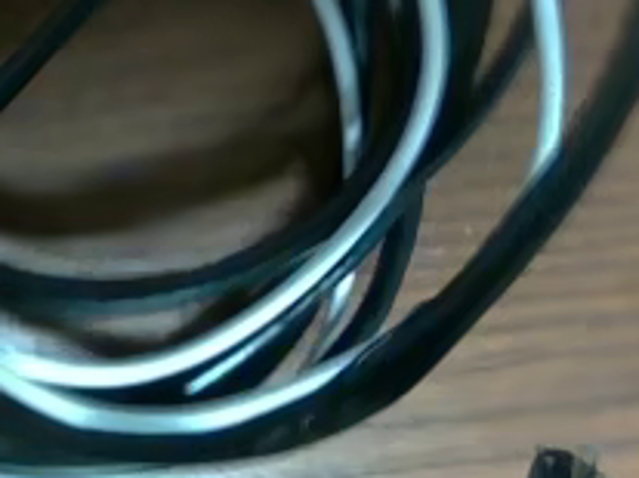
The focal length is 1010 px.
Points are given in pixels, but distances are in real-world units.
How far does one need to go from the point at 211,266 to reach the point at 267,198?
15 mm

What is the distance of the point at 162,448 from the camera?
0.17 metres

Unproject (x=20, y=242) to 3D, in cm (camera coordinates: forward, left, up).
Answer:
(16.0, 4.9, 0.0)

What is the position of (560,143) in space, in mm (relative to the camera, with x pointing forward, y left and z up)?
(182, -41, 17)

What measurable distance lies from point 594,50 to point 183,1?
0.07 metres

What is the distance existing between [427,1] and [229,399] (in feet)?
0.24

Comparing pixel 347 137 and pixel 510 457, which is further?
pixel 510 457

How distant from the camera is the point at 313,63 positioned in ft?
0.55

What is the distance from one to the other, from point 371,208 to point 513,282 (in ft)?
0.11

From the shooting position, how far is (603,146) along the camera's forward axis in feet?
0.60

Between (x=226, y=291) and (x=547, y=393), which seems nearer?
(x=226, y=291)

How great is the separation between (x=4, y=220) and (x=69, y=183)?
0.040 feet

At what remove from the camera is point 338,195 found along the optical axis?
169 millimetres

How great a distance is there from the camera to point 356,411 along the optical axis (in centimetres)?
18.0

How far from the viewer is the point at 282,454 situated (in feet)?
0.58

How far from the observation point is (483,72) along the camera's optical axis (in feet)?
0.58

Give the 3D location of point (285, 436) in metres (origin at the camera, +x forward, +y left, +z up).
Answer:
(0.177, 0.006, -0.034)

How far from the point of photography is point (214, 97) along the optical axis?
0.16 metres

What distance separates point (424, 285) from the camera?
18.0 cm

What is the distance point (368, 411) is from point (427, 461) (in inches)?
0.59
